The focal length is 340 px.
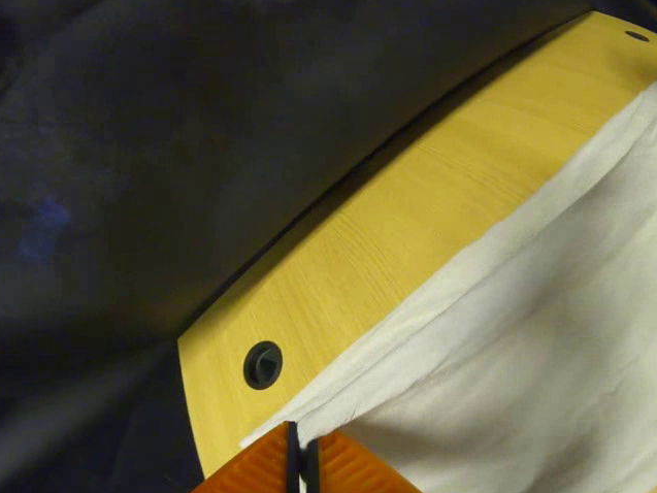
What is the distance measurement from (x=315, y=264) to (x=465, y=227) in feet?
0.454

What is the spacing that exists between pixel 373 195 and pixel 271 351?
0.188 metres

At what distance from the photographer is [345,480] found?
80 millimetres

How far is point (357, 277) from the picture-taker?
26.8 cm

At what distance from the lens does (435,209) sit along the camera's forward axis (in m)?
0.261

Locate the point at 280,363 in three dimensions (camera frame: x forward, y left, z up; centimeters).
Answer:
(26.5, 4.1, -11.4)

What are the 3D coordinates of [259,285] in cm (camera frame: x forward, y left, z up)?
(33.1, 7.1, -4.5)

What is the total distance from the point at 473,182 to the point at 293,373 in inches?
9.25

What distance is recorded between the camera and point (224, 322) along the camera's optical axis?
337 millimetres

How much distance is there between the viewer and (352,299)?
0.259 metres

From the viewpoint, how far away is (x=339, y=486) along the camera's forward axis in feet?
0.252

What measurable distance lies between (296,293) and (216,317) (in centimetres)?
12.0

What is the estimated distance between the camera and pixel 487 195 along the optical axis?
240 millimetres

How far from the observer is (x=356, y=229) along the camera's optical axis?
297 mm

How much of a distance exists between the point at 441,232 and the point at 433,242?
1.2 centimetres

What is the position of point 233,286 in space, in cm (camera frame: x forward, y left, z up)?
(35.8, 10.7, -5.0)

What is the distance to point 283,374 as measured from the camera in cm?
25.6

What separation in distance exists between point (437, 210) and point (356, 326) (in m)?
0.124
